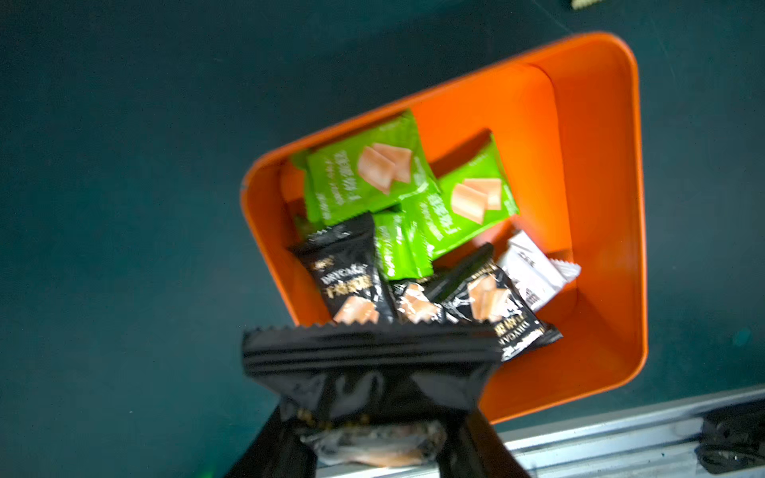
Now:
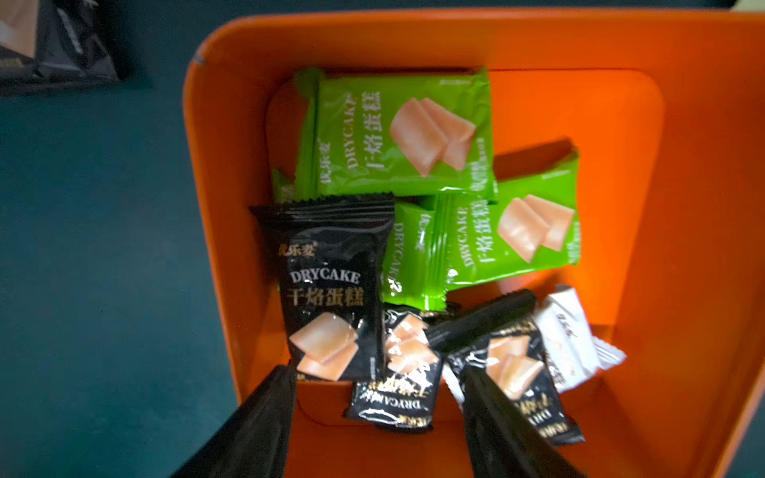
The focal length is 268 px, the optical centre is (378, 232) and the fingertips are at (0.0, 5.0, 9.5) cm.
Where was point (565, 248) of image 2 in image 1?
[504, 206]
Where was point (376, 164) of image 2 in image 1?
[354, 196]
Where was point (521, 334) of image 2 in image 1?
[487, 274]
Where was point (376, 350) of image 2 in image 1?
[391, 312]
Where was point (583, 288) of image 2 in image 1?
[535, 227]
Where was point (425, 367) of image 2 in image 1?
[434, 316]
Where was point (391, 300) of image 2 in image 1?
[393, 278]
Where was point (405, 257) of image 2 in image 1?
[394, 247]
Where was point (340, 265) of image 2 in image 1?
[350, 265]
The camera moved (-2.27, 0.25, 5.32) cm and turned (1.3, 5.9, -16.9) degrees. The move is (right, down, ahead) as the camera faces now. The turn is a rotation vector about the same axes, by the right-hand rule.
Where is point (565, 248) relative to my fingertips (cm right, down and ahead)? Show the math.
Same point in image 1: (504, 206)
Lens distortion: small
Corrected for the turn = (504, 206) rotated by (-1.3, -5.9, 16.9) degrees = (473, 245)
Shift in x = 473 - 565 = -92 px
Pixels from centre = 473 - 378 = 95 px
Depth = (focal length * move right - pixels from centre * move ahead) / shift = (268 * (-2.27) - 95 * 5.32) / (-92) = (-608.36 - 505.4) / (-92) = -1113.76 / (-92) = 12.1 cm
Right of the camera = (x - centre x) * depth / focal length = (565 - 378) * 12.1 / 268 = 8.4 cm
Down from the camera = (y - centre y) * depth / focal length = (248 - 232) * 12.1 / 268 = 0.7 cm
From the fingertips = (right, down, depth) - fingertips = (8.4, 0.7, 12.1) - (0.0, 5.0, 9.5) = (8.4, -4.3, 2.6) cm
Is that point where the fingertips would close? no
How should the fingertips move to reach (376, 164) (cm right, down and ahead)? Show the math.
Same point in image 1: (354, 196)
Lens distortion: small
Corrected for the turn = (354, 196) rotated by (-1.3, -5.9, 16.9) degrees = (337, 192)
Shift in x = 337 - 376 = -39 px
Pixels from centre = 337 - 378 = -41 px
Depth = (focal length * move right - pixels from centre * move ahead) / shift = (268 * (-2.27) - (-41) * 5.32) / (-39) = (-608.36 - (-218.12)) / (-39) = -390.24 / (-39) = 10.0 cm
Right of the camera = (x - centre x) * depth / focal length = (376 - 378) * 10.0 / 268 = -0.1 cm
Down from the camera = (y - centre y) * depth / focal length = (164 - 232) * 10.0 / 268 = -2.5 cm
From the fingertips = (right, down, depth) - fingertips = (-0.1, -2.5, 10.0) - (0.0, 5.0, 9.5) = (-0.1, -7.5, 0.5) cm
Is that point where the fingertips would close? no
